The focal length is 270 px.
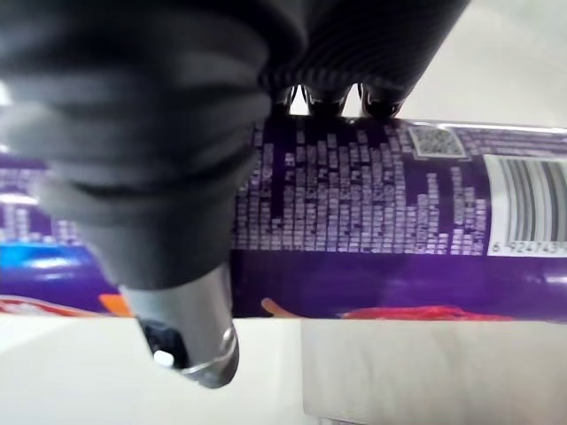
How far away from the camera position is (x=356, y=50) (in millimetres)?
59

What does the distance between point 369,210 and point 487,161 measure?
0.043 meters

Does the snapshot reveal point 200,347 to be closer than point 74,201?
No

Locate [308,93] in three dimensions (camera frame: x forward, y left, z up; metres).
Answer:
(0.093, -0.012, 0.045)

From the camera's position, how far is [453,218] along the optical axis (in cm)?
8.0

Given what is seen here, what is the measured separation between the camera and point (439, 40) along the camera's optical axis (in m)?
0.060

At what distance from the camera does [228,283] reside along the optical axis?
0.073 m

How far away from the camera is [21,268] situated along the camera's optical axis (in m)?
0.078

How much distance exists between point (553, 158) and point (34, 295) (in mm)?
171

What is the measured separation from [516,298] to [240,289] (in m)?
0.089

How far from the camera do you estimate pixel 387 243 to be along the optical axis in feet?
0.262

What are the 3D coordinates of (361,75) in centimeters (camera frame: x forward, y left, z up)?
(6.7, -2.1, 3.7)

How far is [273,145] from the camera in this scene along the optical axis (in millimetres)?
83

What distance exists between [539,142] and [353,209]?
0.240 feet

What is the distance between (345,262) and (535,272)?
0.199 ft

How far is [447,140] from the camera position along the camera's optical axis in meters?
0.090

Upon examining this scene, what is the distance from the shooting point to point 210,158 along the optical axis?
5.0 cm

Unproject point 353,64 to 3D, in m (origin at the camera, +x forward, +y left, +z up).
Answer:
(0.063, -0.019, 0.038)

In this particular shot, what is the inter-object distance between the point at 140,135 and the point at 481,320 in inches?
4.55

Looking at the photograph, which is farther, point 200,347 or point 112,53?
point 200,347
